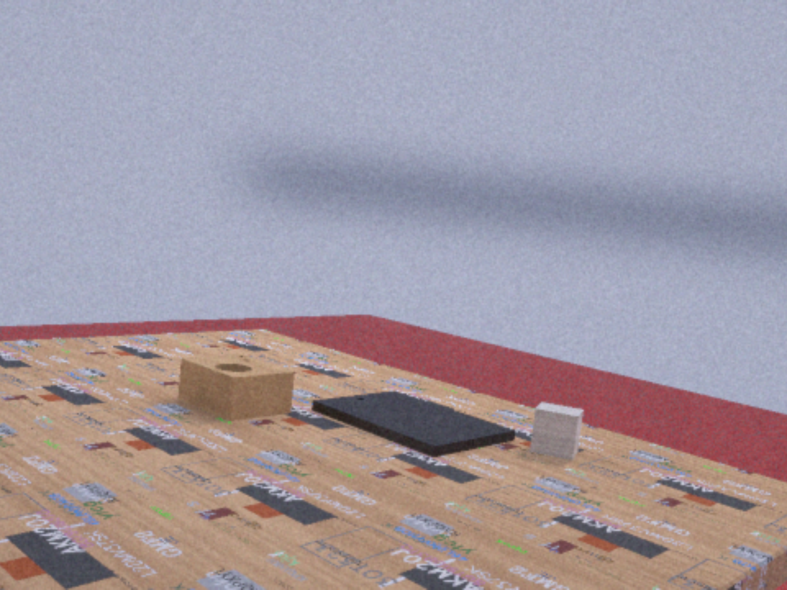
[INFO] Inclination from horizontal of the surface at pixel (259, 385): 90 deg
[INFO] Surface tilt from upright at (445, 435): 89 deg
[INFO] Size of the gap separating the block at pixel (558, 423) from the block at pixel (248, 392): 24 cm
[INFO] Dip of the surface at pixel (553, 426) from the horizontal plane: 90 deg
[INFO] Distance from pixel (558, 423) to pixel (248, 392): 29 cm
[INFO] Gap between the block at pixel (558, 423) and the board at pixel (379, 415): 2 cm
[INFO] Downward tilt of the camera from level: 6 deg
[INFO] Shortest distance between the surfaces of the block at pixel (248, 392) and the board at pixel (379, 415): 3 cm
